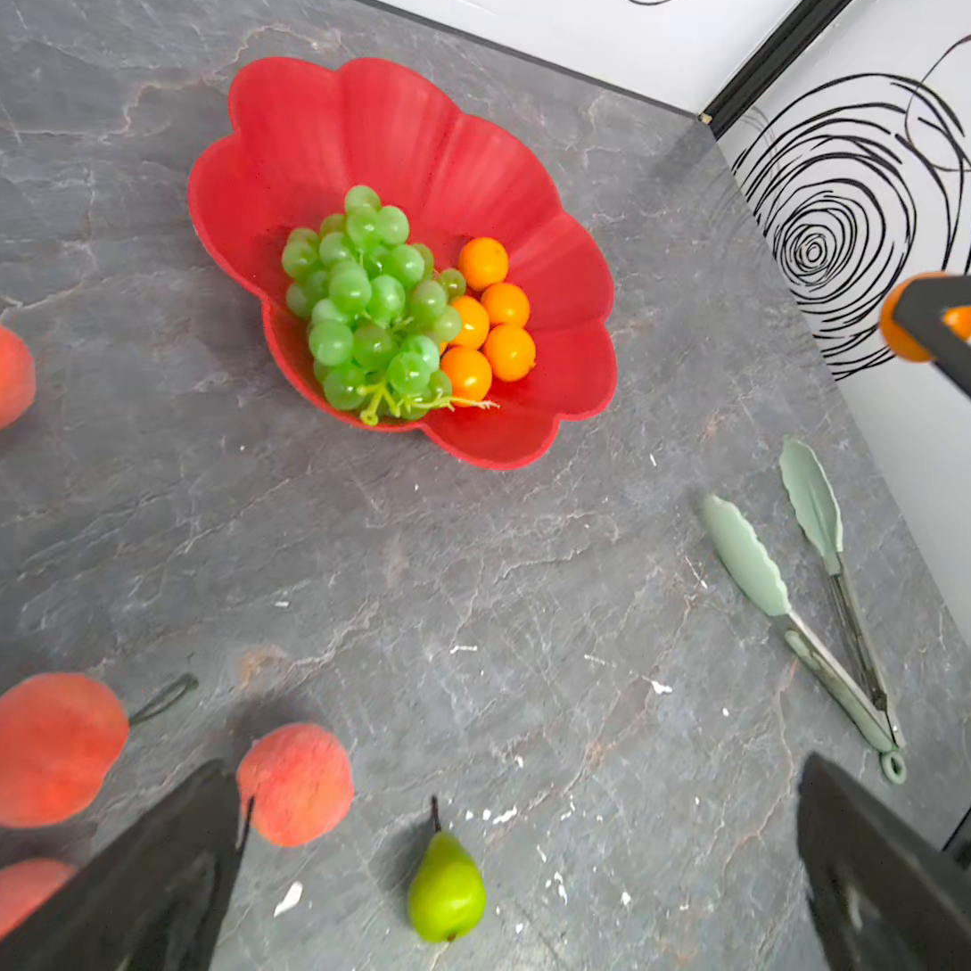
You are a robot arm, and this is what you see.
What is the lateral distance, with direction, from the gripper tips to the red flower-shaped fruit bowl at column 351, row 126?
Answer: left by 9.9 centimetres
What distance is the small orange fruit at column 470, row 389 from the robot's fingertips?
Answer: 26.1 centimetres
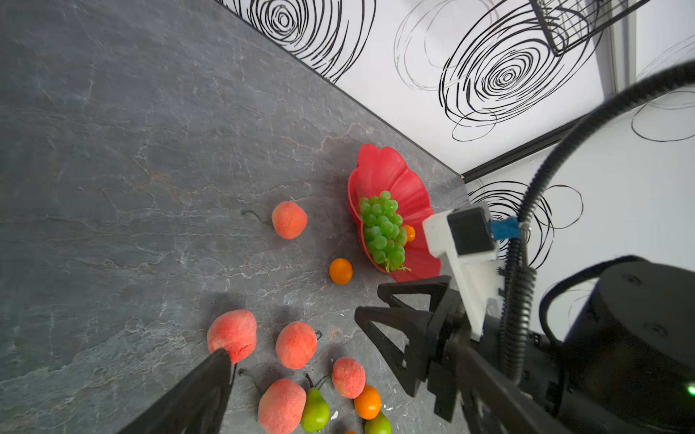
What is the lateral distance, with direction, from the gripper tips to the red fruit bowl at column 382, row 172?
Answer: right by 7.9 centimetres
What distance is the orange at column 367, row 403 from the robot's fingertips?
Answer: 24.9 centimetres
